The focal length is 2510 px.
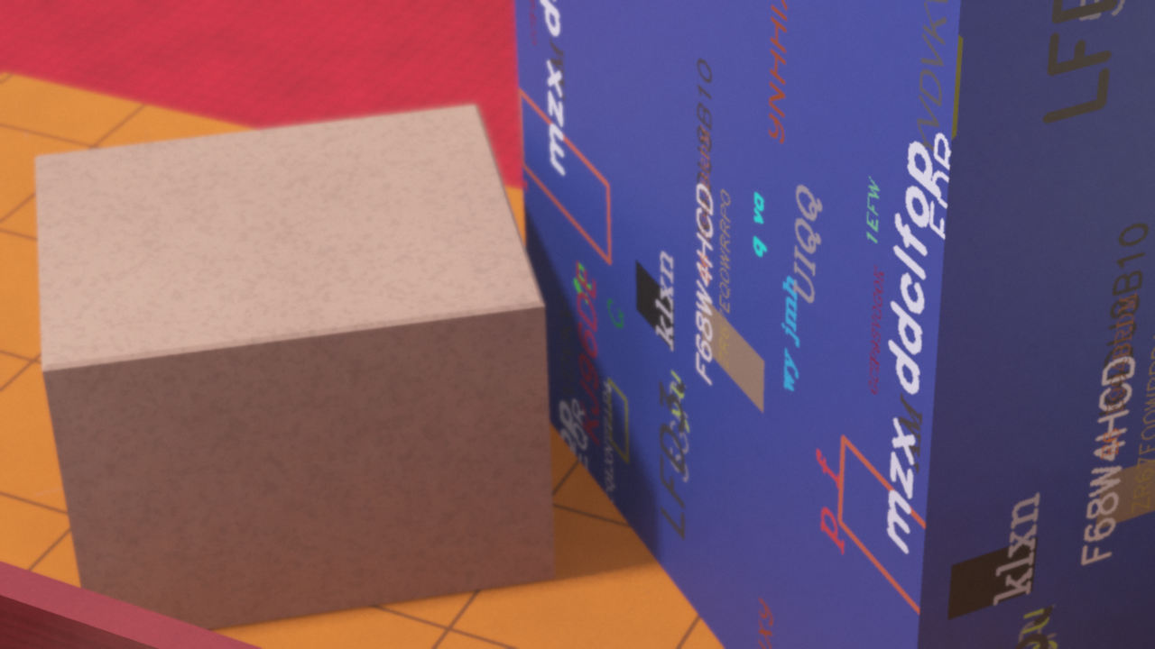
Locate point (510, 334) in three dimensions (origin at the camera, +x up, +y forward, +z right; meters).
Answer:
(-0.002, 0.472, -0.013)

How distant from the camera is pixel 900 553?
0.40m

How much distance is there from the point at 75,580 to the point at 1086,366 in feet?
0.73

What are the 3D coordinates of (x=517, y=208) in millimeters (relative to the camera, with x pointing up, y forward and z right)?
(29, 627, -15)

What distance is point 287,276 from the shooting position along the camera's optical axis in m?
0.48

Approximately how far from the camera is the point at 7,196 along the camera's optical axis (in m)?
0.64

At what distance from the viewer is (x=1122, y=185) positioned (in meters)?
0.37

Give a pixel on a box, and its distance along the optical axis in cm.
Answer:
(295, 369), 46.6 cm

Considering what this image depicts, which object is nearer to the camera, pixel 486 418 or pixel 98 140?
pixel 486 418

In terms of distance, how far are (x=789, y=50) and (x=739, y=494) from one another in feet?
0.33

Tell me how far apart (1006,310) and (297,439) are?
156mm

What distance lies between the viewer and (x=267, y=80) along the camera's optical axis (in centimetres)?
229.9

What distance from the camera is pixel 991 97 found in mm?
353

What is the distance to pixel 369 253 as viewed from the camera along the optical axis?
485mm

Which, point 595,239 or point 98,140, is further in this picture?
point 98,140

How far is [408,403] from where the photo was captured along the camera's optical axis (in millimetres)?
476
